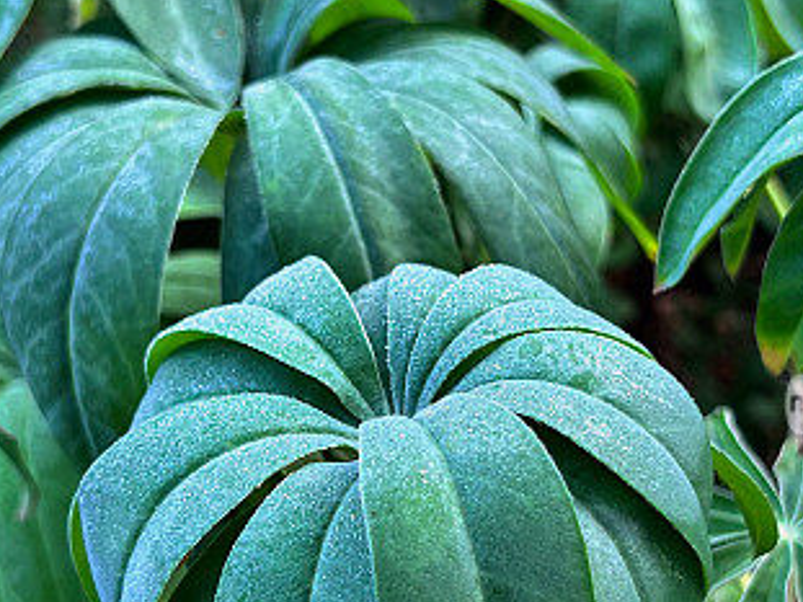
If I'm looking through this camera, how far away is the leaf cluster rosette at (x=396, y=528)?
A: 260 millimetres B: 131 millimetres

A

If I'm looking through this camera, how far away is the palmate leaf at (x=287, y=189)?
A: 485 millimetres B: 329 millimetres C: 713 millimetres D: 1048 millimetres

B

